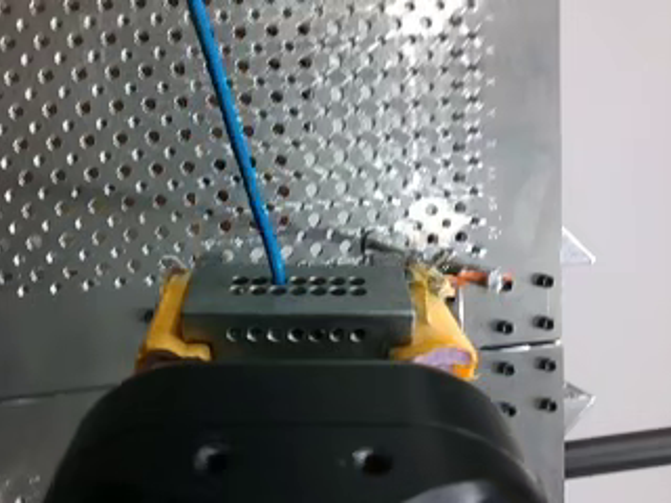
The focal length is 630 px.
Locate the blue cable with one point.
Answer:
(231,135)

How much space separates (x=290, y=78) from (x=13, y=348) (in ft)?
0.822

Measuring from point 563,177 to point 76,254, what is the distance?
0.344m

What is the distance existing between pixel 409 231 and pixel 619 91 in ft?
0.608

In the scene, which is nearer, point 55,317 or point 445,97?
point 55,317

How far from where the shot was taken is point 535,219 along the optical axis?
1.469 feet

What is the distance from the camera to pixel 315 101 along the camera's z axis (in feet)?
1.340

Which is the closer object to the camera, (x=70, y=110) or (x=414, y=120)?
(x=70, y=110)

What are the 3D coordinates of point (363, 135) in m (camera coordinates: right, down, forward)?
(0.019, -0.077, 0.418)

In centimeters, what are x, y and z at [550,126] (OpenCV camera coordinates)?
(14.6, -8.5, 44.0)

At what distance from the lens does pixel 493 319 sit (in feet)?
1.484

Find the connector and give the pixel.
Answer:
(294,313)

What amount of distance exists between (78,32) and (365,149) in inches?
7.60

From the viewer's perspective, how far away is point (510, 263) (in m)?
0.449

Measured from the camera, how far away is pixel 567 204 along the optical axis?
1.550 ft

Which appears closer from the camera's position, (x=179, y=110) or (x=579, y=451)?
(x=179, y=110)

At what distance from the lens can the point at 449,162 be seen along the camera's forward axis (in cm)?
43.1

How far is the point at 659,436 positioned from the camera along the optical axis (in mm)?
561

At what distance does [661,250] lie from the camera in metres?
0.499
